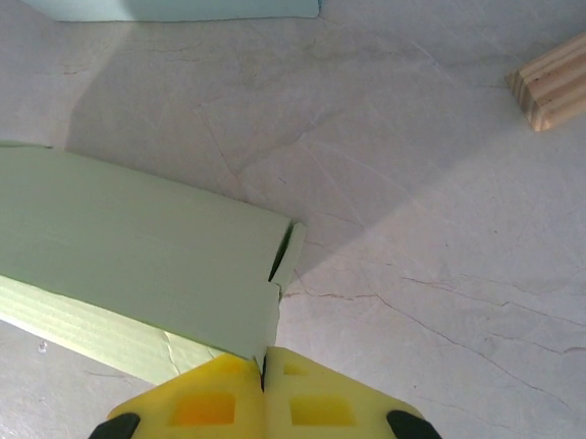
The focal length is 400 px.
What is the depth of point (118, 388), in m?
0.242
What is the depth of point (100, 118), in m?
0.227
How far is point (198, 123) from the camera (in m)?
0.215
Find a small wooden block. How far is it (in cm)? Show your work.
Location: (551, 90)
Edges: (544, 54), (576, 113)
Span in the image = √((576 - 544)² + (113 - 54)²) = 67 px
Real span ≈ 2.8 cm
Distance from the camera = focal length × real span / span in the image = 400 × 2.8 / 67 = 16.7 cm
